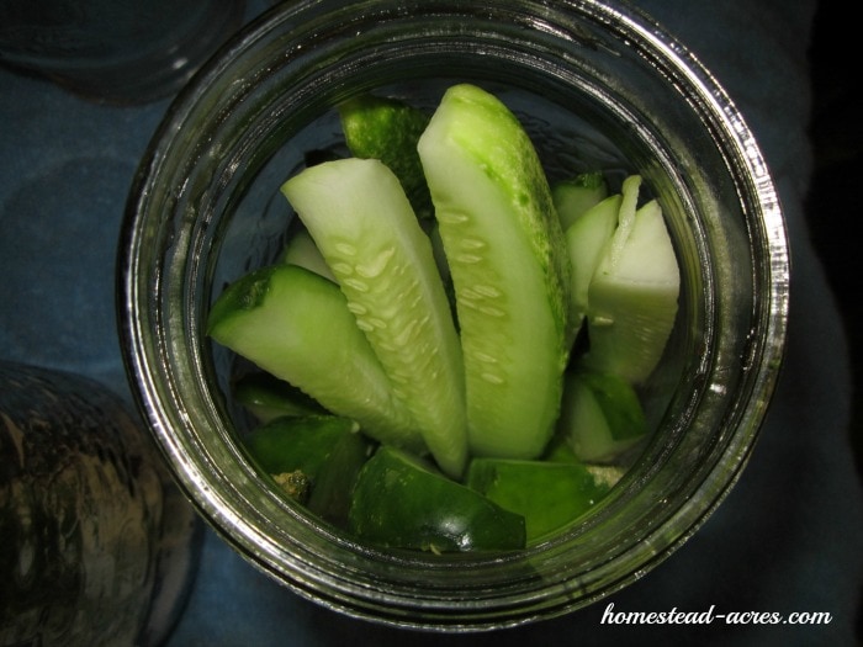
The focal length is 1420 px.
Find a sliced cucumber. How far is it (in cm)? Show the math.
Pixel: (499, 270)
Edge pixels: (470, 85), (529, 455)
Apparent span = √((529 − 470)² + (455 − 85)²) = 375 px
Real span ≈ 6.3 cm
Distance from the camera = focal length × real span / apparent span = 1420 × 6.3 / 375 = 23.9 cm
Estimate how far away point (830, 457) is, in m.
0.317
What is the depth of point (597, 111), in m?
0.267
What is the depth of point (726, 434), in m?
0.247
